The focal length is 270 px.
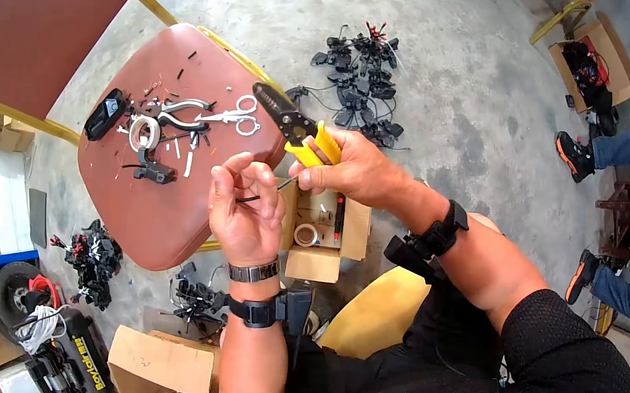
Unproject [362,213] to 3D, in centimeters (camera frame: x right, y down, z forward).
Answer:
(12.1, 4.3, 66.6)

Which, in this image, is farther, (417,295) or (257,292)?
(417,295)

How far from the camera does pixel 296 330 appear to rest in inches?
12.22

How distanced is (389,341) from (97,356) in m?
1.338

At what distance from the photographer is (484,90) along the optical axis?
30.59 inches

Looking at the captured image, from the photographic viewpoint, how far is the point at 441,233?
0.273m

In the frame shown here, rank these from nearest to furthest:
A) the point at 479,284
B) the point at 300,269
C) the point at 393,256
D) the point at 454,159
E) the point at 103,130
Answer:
the point at 479,284 → the point at 393,256 → the point at 103,130 → the point at 300,269 → the point at 454,159

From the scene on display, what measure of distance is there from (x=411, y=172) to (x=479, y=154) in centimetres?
28.3

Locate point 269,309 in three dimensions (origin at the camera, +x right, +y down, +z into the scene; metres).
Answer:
(-0.052, 0.136, 0.292)

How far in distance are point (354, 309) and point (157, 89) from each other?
0.604 m

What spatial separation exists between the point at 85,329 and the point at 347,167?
1.350m

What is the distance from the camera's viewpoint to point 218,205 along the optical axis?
25.7 cm

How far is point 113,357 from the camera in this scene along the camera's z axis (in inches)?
21.08

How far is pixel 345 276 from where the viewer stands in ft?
2.615

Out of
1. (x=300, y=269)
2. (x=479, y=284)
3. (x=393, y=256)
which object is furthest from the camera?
(x=300, y=269)

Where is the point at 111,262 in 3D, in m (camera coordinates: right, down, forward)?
(-0.795, 0.274, 0.795)

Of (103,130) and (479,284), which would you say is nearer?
(479,284)

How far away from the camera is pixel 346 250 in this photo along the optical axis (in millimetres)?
699

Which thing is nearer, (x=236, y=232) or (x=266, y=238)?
(x=236, y=232)

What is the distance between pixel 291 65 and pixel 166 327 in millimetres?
1111

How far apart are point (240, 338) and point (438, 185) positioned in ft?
2.414

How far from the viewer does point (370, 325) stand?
1.661ft

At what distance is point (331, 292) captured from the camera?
0.805 meters
